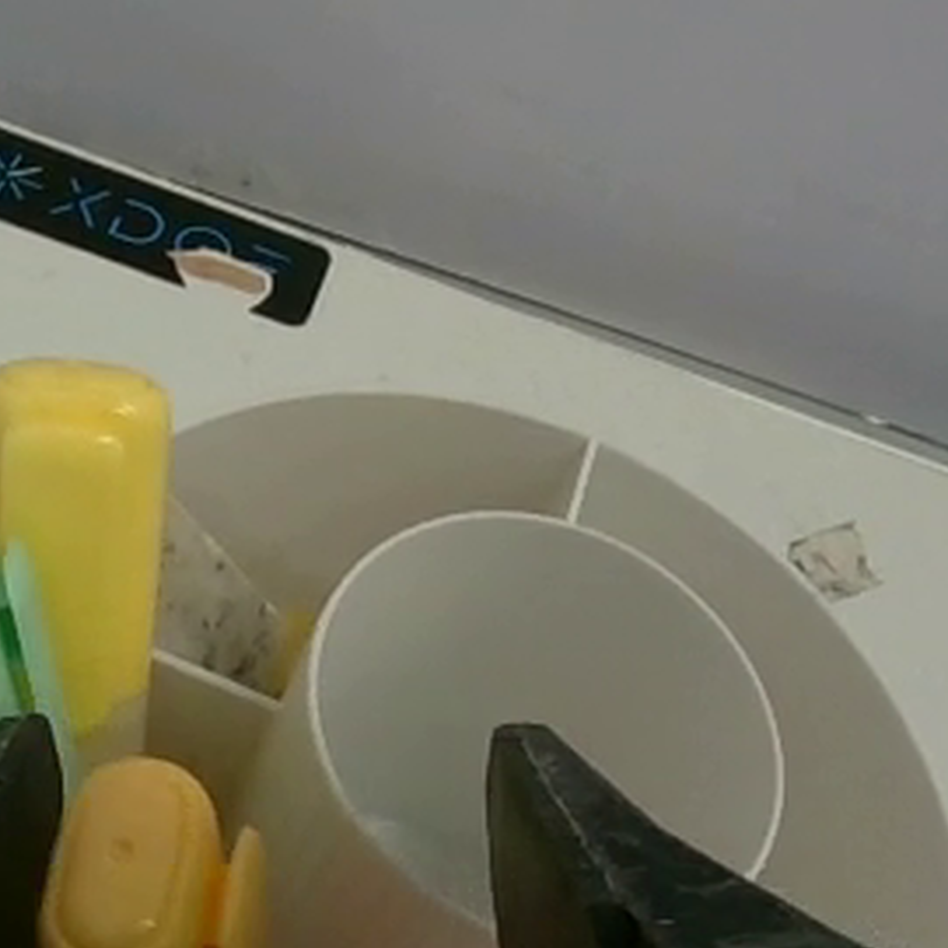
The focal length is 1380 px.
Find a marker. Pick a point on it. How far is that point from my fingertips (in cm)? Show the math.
Where the fingertips would meet: pixel (267, 752), depth ≈ 14.9 cm
Marker: pixel (75, 435), depth ≈ 13.4 cm
Forward = object depth − fingertip depth = 13.4 − 14.9 = -1.5 cm
Right of the fingertips ≈ -1.8 cm
Down from the fingertips ≈ -3.3 cm
Straight-line distance = √(forward² + right² + down²) = √((-1.5)² + (-1.8)² + (-3.3)²) = 4.0 cm
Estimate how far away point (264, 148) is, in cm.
40.1
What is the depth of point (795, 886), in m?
0.21
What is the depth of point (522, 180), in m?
0.39
